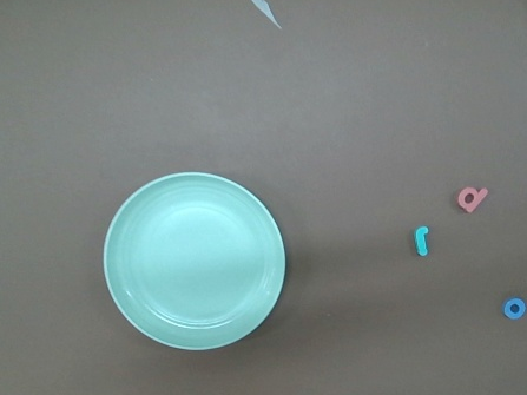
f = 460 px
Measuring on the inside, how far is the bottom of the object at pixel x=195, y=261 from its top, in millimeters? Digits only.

21

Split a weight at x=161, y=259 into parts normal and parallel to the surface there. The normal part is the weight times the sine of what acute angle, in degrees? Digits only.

88

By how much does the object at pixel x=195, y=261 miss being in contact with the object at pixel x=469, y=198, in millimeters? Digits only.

205

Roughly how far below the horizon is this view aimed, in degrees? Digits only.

88

